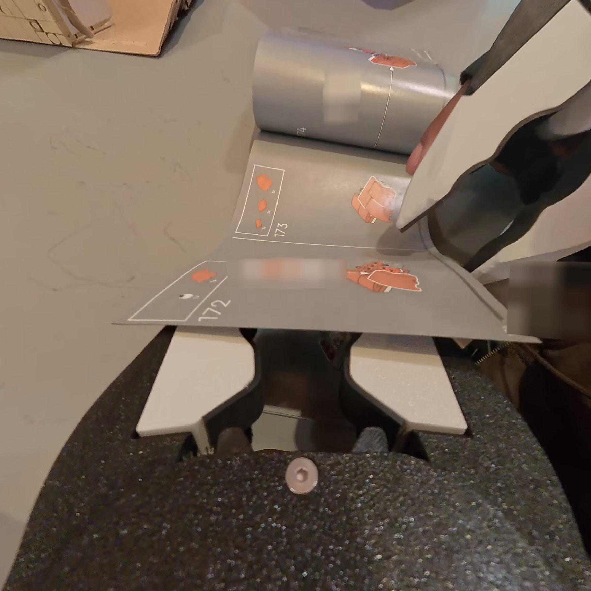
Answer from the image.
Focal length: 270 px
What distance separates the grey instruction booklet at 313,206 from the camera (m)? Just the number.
0.182

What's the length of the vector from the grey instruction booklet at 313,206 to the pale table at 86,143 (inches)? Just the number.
6.8

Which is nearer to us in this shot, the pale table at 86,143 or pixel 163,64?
pale table at 86,143

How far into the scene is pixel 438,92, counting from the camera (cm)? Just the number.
16.5

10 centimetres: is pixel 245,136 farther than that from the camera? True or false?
true

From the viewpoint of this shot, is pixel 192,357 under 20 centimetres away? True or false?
true

